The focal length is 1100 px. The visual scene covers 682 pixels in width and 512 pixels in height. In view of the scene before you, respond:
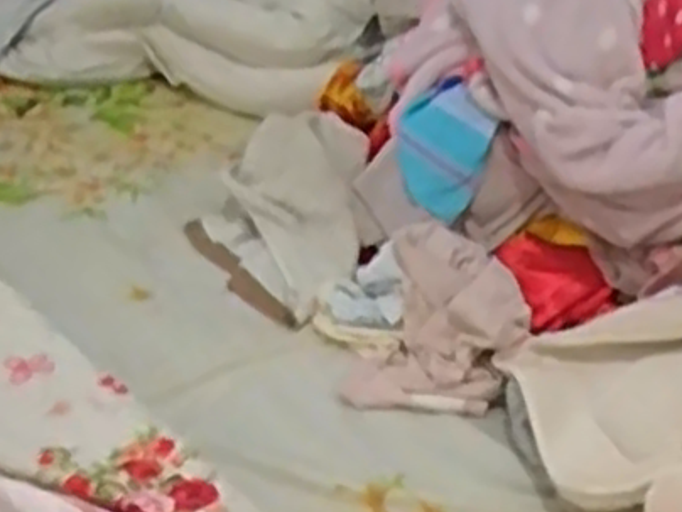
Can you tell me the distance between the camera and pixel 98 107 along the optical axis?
1334 mm

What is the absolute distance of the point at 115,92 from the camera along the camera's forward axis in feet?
4.477

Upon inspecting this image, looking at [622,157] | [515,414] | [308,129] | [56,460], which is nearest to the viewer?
[56,460]

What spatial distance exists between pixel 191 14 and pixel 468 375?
727 mm

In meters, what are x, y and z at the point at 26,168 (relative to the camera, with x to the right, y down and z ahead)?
(-0.344, -0.096, 1.202)

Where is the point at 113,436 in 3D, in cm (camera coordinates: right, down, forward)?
(-16.3, 12.9, 79.1)

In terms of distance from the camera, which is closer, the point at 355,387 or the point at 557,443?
the point at 557,443

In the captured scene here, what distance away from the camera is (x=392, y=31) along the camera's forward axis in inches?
49.17

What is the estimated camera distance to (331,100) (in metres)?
1.281

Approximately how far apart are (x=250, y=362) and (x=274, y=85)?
19.90 inches

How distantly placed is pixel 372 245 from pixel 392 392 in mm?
199

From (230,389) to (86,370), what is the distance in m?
0.116

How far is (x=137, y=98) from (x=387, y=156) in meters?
0.439

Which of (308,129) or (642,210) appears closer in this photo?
(642,210)

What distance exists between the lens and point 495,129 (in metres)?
1.008

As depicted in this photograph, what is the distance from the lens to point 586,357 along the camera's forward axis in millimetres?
866

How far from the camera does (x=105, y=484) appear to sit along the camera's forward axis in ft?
2.451

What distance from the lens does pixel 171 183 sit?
3.865ft

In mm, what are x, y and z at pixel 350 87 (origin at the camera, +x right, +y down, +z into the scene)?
(11, -197, 1279)

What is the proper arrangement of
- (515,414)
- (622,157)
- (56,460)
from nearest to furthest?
(56,460), (515,414), (622,157)

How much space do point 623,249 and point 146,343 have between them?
17.06 inches

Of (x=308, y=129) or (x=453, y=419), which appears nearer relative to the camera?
(x=453, y=419)

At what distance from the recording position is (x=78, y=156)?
1237 mm
